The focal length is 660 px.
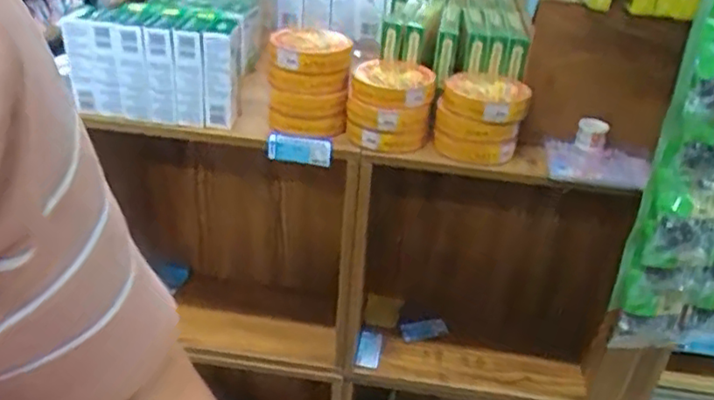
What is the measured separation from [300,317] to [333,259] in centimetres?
13.9

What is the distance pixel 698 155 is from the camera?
0.720 metres

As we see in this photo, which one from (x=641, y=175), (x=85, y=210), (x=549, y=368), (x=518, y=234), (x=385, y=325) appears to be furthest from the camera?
(x=385, y=325)

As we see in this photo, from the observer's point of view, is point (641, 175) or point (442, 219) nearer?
point (641, 175)

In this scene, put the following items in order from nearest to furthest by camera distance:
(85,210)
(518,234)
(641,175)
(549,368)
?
(85,210) → (641,175) → (518,234) → (549,368)

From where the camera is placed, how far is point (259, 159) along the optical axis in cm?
109.7

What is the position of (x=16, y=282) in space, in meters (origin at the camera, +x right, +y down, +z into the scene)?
(-0.119, 0.029, 0.234)

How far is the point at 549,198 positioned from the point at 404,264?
0.310 meters

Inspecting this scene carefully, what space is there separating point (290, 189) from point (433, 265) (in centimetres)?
26.4

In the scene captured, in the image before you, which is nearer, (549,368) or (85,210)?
(85,210)

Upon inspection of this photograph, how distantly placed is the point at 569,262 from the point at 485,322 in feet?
0.676

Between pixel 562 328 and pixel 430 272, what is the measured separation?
215 mm

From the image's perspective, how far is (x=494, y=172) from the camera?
85.0 cm

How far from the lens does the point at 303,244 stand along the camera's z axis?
1.138 metres

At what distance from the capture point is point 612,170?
2.675 feet

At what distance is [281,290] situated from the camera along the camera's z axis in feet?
3.887

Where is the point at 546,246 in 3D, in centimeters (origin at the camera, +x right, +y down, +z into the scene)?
(26.1, 6.5, 91.3)

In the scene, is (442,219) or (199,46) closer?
(199,46)

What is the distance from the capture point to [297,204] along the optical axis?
1101mm

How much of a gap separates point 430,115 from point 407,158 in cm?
7.5

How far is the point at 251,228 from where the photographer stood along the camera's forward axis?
3.806 feet

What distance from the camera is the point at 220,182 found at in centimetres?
114.3

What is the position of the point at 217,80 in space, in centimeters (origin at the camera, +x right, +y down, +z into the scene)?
(-18.2, -15.6, 87.1)
